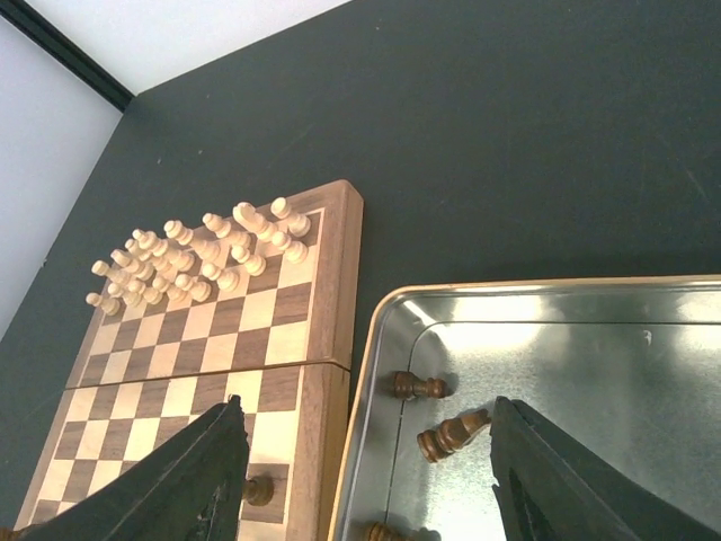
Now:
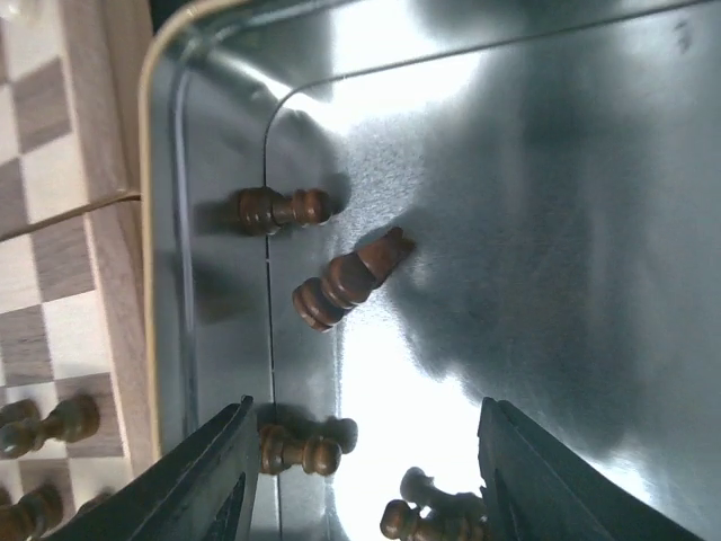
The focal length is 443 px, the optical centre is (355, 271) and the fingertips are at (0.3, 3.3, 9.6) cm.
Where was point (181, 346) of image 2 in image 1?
[356, 457]
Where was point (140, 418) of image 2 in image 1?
[301, 498]
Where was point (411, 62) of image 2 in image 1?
[503, 322]
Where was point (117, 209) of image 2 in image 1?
[323, 367]
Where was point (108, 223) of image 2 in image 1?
[315, 374]
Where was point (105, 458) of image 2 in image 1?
[268, 523]
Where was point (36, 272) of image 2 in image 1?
[259, 393]
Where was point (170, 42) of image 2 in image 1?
[389, 298]
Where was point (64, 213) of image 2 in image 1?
[288, 363]
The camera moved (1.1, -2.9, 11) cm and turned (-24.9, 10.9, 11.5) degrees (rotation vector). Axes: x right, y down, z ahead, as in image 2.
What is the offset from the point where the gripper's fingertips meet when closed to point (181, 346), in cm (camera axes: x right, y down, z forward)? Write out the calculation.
In image 1: (356, 457)
Lens distortion: small
Without the rotation = (356, 457) rotated by (24.9, -10.9, -11.5) degrees = (289, 261)
Disparity in x = 289 - 181 = 108 px
Pixels from centre = 289 - 355 = -66 px
Depth = (focal length * move right - pixels from centre * move ahead) / disparity = (443 * 1.1 - (-66) * 11) / 108 = (487.3 - (-726)) / 108 = 1213.3 / 108 = 11.2 cm
Right of the camera = (x - centre x) * depth / focal length = (181 - 355) * 11.2 / 443 = -4.4 cm
Down from the camera = (y - centre y) * depth / focal length = (346 - 271) * 11.2 / 443 = 1.9 cm
From the fingertips = (right, down, depth) - fingertips = (-4.4, 1.9, 11.2) - (0.3, 3.3, 9.6) = (-4.7, -1.4, 1.6) cm
Would the fingertips close on that exact spot? no
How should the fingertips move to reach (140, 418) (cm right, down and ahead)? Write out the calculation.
In image 1: (301, 498)
Lens distortion: small
Without the rotation = (301, 498) rotated by (24.9, -10.9, -11.5) degrees = (248, 306)
Disparity in y = 306 - 418 = -112 px
Pixels from centre = 306 - 271 = 35 px
Depth = (focal length * move down - pixels from centre * move ahead) / disparity = (443 * (-2.9) - 35 * 11) / (-112) = (-1284.7 - 385) / (-112) = -1669.7 / (-112) = 14.9 cm
Right of the camera = (x - centre x) * depth / focal length = (140 - 355) * 14.9 / 443 = -7.2 cm
Down from the camera = (y - centre y) * depth / focal length = (418 - 271) * 14.9 / 443 = 4.9 cm
From the fingertips = (right, down, depth) - fingertips = (-7.2, 4.9, 14.9) - (0.3, 3.3, 9.6) = (-7.5, 1.6, 5.3) cm
Would the fingertips close on that exact spot? no
